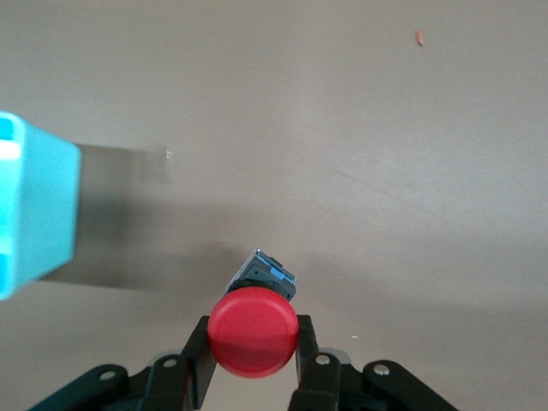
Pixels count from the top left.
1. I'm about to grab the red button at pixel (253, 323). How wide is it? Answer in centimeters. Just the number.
3.6
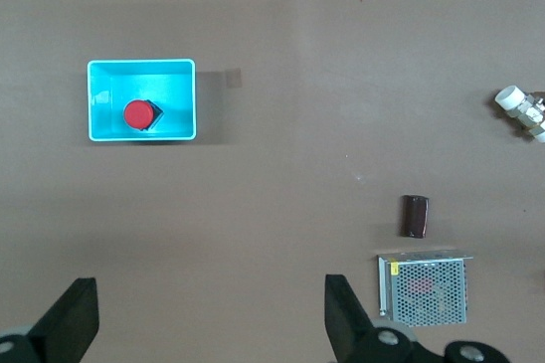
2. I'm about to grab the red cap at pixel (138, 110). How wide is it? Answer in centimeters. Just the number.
3.8
